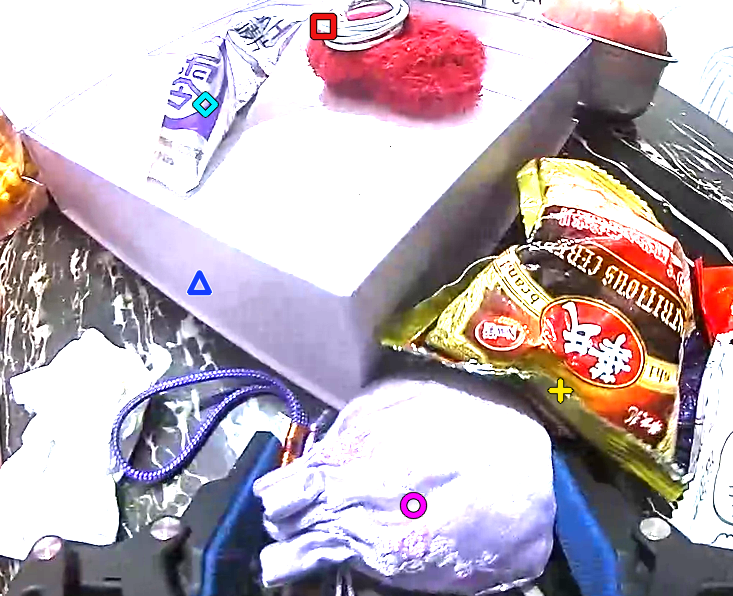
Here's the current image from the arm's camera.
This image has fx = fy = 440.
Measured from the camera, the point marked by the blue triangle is 5.0 inches away.
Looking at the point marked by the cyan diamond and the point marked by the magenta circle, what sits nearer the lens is the point marked by the magenta circle.
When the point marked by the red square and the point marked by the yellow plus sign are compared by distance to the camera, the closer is the point marked by the yellow plus sign.
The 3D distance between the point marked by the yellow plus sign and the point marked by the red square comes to 8.5 inches.
